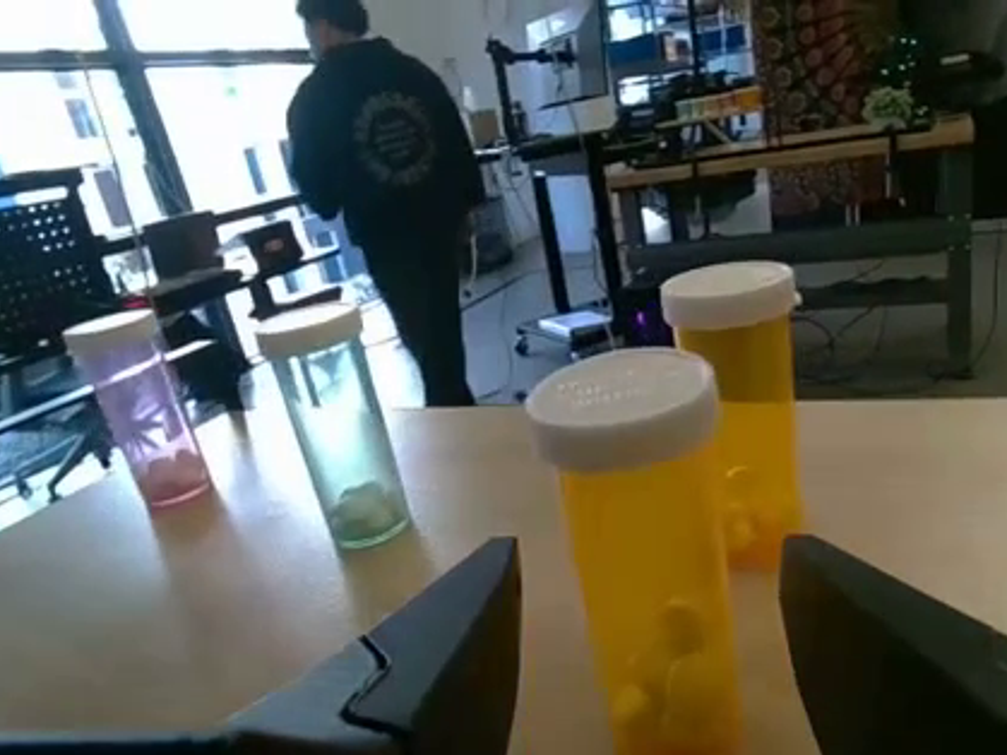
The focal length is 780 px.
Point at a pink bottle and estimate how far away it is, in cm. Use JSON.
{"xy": [155, 412], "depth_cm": 25.4}
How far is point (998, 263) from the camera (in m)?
3.876
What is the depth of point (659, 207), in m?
3.410
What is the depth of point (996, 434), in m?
0.215
